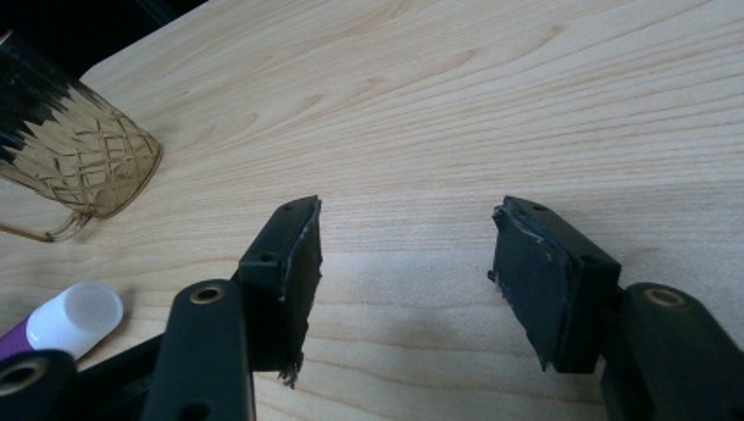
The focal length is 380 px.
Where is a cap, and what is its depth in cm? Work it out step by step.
Position in the image: (74, 318)
Endpoints: (58, 295), (92, 346)
Size in pixels = √((92 - 58)² + (346 - 295)²) = 61 px
Physical size ≈ 2.7 cm
Distance = focal length × physical size / size in pixels = 380 × 2.7 / 61 = 16.8 cm
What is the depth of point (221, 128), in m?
0.248
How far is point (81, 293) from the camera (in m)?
0.170
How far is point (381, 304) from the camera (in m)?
0.121
